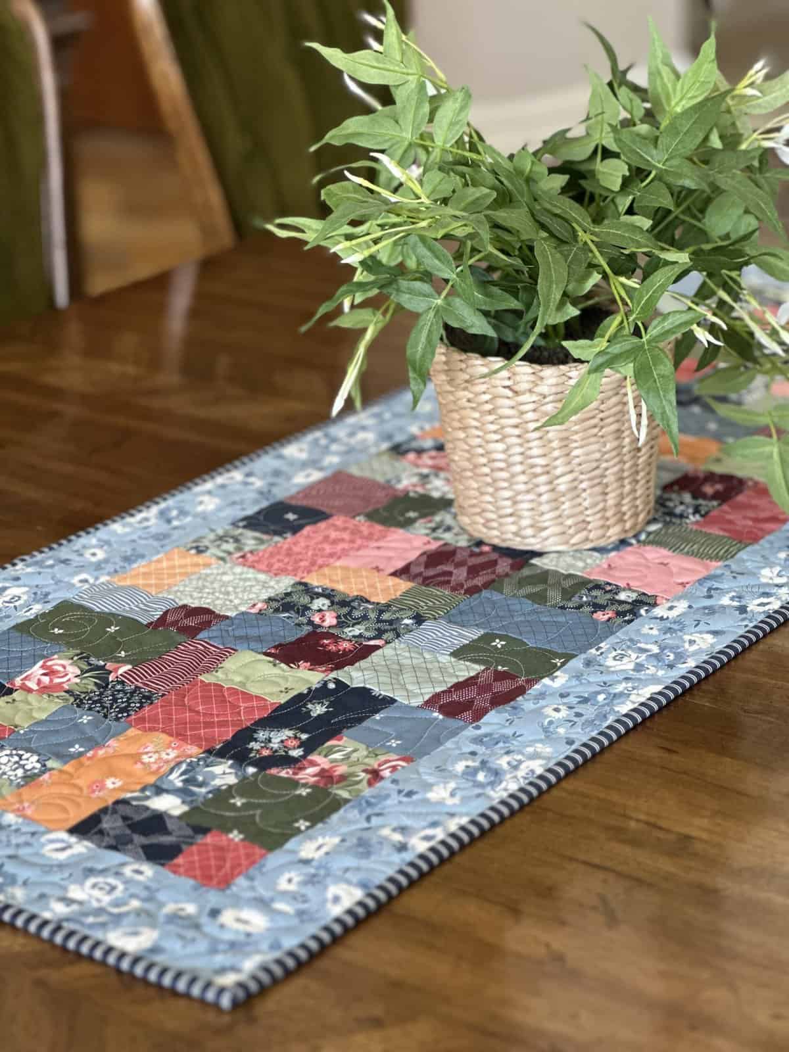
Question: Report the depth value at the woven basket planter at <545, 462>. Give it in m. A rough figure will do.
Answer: 1.5

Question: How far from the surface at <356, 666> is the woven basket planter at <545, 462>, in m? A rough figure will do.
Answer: 0.2

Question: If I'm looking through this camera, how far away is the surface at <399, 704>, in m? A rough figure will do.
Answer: 1.3

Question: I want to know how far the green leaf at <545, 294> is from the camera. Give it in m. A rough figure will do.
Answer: 1.3

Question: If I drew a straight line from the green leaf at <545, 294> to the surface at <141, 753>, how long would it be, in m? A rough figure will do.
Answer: 0.4

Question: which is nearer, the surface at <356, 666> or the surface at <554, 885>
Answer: surface at <554, 885>

